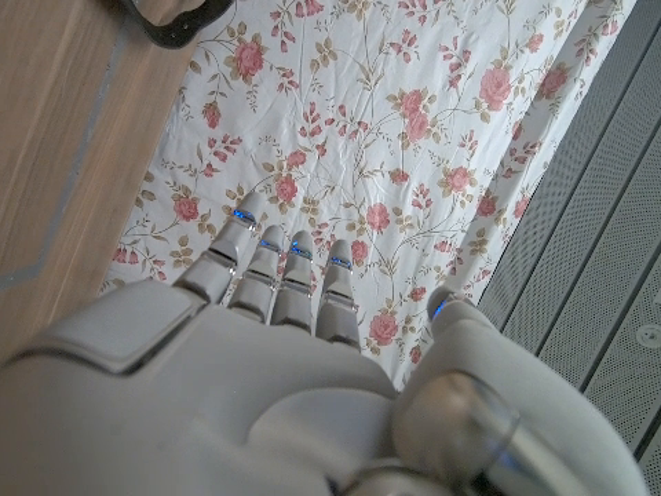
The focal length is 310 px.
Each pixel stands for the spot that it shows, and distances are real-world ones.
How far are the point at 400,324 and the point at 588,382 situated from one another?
0.914 meters

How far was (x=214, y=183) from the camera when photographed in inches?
25.21

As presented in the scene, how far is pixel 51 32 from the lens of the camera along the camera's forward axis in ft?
0.766

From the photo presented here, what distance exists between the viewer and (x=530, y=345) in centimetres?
144.6

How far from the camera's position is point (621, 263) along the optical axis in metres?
1.284

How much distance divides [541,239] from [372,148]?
4.306ft

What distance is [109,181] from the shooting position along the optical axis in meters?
0.436

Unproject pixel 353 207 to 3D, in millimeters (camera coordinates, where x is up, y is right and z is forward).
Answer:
(88, 51, 735)

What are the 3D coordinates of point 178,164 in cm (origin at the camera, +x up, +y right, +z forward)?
(15.8, -31.6, 61.5)

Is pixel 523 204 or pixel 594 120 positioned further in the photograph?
pixel 594 120

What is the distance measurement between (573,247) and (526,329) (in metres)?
0.400

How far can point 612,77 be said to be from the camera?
163.7 cm

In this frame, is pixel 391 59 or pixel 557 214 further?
pixel 557 214

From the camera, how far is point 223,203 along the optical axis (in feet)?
2.142

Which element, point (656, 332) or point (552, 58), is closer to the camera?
point (552, 58)

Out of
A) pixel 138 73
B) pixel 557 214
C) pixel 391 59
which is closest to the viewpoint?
pixel 138 73

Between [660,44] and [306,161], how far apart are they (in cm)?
184.9

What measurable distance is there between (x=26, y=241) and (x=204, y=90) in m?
0.420

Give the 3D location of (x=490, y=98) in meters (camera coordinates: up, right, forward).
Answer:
(0.325, 0.375, 0.764)

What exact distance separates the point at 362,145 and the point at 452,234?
32.0 centimetres

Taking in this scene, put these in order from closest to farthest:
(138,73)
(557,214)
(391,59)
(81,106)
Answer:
1. (81,106)
2. (138,73)
3. (391,59)
4. (557,214)

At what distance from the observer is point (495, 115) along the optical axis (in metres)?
0.775

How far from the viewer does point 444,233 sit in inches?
31.75
